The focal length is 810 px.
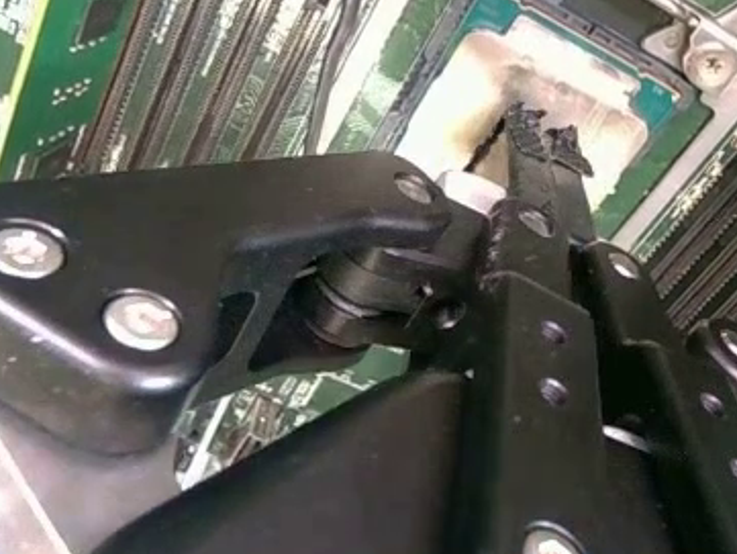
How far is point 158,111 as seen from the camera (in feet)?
0.564

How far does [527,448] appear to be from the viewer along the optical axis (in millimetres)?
72

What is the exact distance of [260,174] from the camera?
0.328 ft

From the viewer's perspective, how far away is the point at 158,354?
0.070 m

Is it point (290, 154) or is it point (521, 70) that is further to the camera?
point (290, 154)

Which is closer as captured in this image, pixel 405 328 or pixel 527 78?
pixel 405 328

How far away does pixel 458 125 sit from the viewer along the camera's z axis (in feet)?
0.524

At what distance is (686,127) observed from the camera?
0.160 metres

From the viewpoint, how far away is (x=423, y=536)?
0.224ft

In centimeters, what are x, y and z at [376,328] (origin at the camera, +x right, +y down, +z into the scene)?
(0.1, 0.7, 11.2)

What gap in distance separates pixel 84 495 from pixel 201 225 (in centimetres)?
3.0

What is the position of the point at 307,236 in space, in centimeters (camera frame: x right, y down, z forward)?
(-0.7, -0.5, 9.6)

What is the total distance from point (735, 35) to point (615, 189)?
41mm

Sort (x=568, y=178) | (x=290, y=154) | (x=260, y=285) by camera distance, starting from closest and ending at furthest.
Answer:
(x=260, y=285), (x=568, y=178), (x=290, y=154)

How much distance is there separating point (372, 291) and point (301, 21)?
7.2 centimetres

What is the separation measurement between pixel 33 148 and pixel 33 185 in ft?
0.265

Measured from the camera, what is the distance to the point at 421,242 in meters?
0.109

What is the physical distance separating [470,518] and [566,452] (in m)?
0.013

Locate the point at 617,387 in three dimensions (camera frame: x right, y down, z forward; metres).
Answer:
(0.032, 0.014, 0.102)

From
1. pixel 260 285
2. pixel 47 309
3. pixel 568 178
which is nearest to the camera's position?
pixel 47 309

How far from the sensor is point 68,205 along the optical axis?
0.264 ft

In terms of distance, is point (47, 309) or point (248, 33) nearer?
point (47, 309)

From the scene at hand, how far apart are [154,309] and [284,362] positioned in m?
0.034
